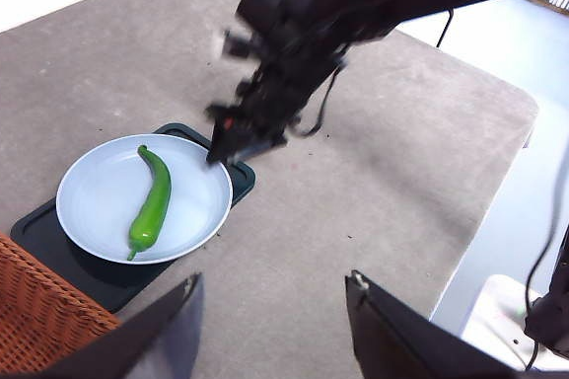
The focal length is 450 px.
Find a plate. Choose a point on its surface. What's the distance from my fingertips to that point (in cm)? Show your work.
Where the fingertips would meet: at (280, 303), depth ~ 12.3 cm
Plate: at (106, 186), depth ~ 56.4 cm
Forward = object depth - fingertip depth = 56.4 - 12.3 = 44.1 cm
Right of the fingertips ~ -21.5 cm
Down from the fingertips ~ -4.2 cm
Distance = sqrt(forward**2 + right**2 + down**2) = sqrt(44.1**2 + (-21.5)**2 + (-4.2)**2) = 49.2 cm
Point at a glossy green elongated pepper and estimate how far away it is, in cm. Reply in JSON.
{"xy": [145, 229], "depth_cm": 50.4}
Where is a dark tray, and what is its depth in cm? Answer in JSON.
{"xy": [112, 283], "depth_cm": 48.3}
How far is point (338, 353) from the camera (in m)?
0.470
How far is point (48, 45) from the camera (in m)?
0.731
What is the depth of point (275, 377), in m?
0.445
